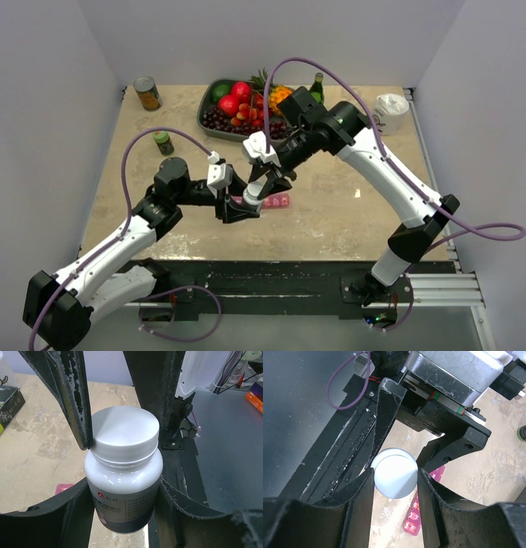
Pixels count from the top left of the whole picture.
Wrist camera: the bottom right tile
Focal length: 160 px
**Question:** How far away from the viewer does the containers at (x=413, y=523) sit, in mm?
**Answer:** Approximately 416 mm.

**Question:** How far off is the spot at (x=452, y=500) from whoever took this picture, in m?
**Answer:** Estimated at 0.074 m.

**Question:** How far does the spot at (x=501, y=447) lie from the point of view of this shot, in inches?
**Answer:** Its depth is about 19.2 in.

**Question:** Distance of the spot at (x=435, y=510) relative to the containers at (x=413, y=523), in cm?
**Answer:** My estimate is 37.8 cm.

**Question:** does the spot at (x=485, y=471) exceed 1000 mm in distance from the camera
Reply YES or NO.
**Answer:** NO.

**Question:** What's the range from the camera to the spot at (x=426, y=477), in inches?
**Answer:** Roughly 4.5 in.

